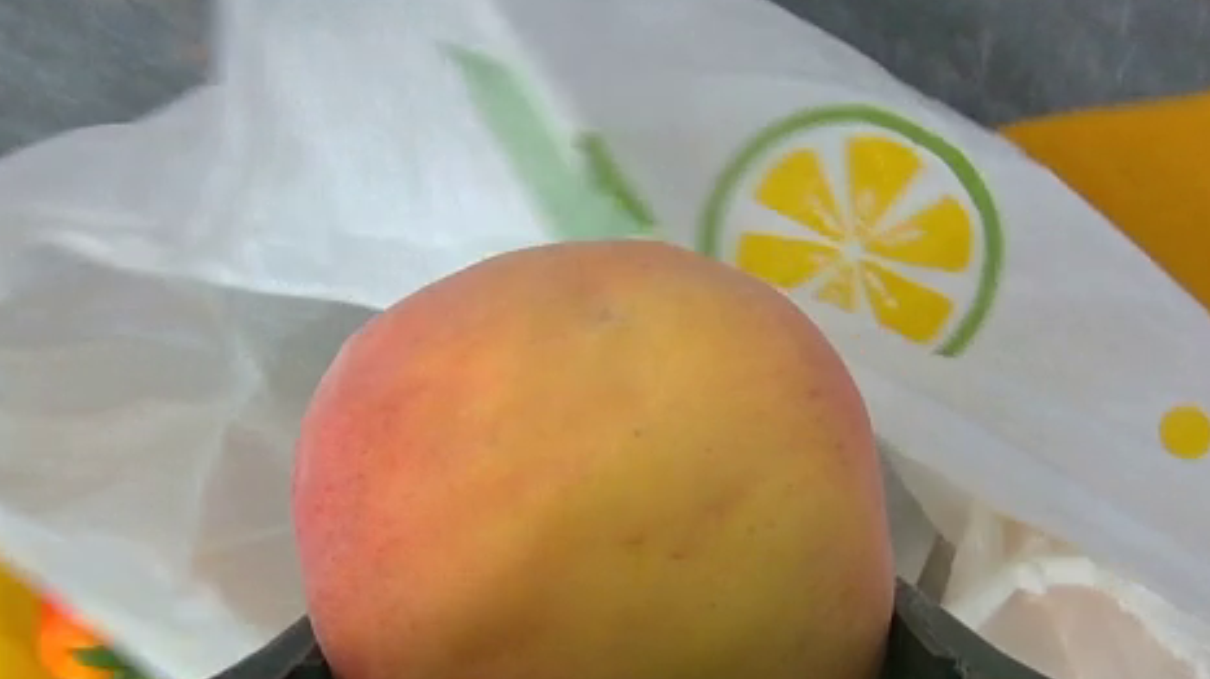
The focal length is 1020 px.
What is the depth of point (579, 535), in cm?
10.4
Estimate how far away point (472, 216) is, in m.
0.210
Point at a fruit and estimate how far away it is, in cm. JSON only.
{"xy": [592, 535], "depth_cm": 10.4}
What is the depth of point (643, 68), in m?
0.224
